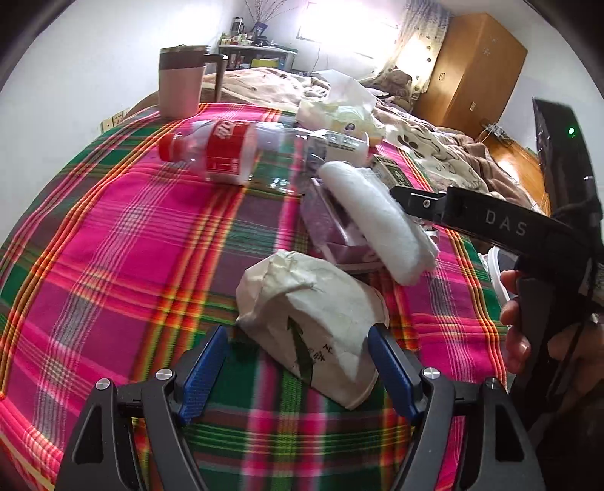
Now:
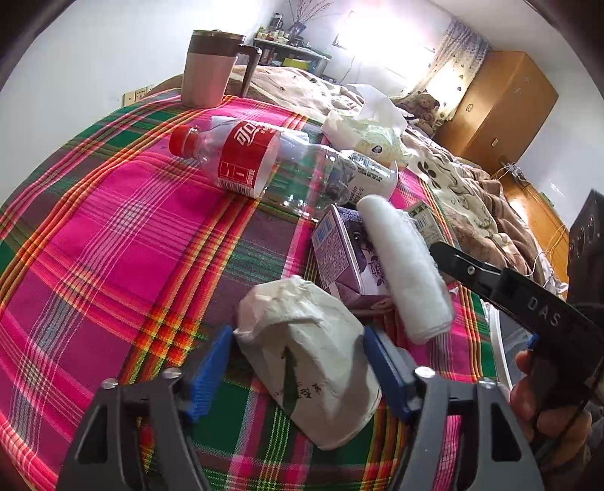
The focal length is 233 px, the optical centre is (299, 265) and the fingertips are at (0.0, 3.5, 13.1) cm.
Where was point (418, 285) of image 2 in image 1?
[391, 230]
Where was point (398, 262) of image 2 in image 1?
[367, 213]
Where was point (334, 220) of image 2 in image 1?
[316, 190]
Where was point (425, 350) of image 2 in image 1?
[423, 297]
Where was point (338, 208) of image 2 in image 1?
[318, 180]
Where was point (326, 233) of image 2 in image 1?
[311, 203]
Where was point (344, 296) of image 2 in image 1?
[335, 253]
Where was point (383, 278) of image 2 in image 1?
[360, 230]
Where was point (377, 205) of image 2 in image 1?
[338, 167]
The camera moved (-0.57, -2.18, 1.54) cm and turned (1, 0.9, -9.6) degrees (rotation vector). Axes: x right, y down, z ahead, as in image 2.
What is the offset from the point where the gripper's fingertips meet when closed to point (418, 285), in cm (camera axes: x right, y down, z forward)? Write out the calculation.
Same point in image 1: (391, 230)
Lens distortion: too large to triangulate
Depth by eye ~ 11.1 cm
Right of the camera ~ 6.2 cm
Down from the camera ~ 1.1 cm
From the fingertips = (right, down, depth) - fingertips = (6.2, 1.1, 11.1) - (0.0, 3.5, 13.1) = (6.2, -2.4, -2.0) cm
Between the fingers? no
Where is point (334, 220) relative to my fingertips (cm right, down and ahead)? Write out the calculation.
Same point in image 1: (316, 190)
Lens distortion: too large to triangulate
Depth by eye ~ 15.3 cm
Right of the camera = (x - centre x) * depth / focal length = (334 - 299) * 15.3 / 233 = 2.3 cm
Down from the camera = (y - centre y) * depth / focal length = (220 - 265) * 15.3 / 233 = -3.0 cm
From the fingertips = (right, down, depth) - fingertips = (2.3, -3.0, 15.3) - (0.0, 3.5, 13.1) = (2.3, -6.5, 2.2) cm
Between the fingers? no
